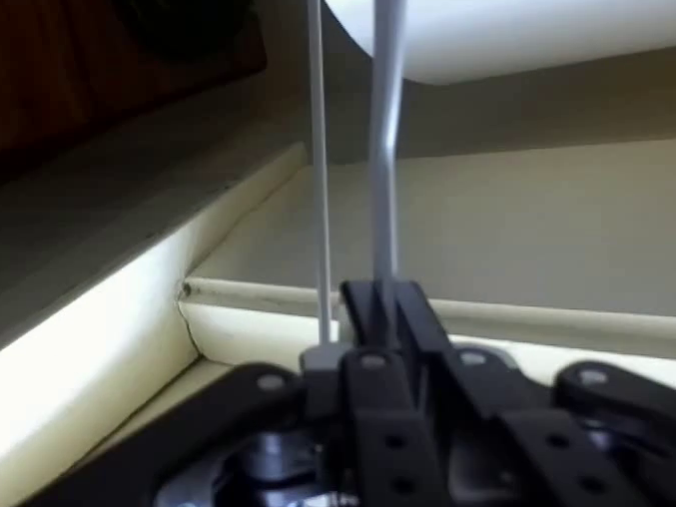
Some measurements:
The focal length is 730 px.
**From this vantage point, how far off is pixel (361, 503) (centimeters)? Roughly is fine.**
9 centimeters

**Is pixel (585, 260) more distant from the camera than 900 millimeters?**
no

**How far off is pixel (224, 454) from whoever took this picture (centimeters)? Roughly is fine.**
10 centimeters

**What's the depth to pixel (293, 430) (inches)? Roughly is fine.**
5 inches

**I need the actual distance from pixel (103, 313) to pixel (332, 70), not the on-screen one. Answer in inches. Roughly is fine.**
20 inches

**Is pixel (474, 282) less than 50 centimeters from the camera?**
yes

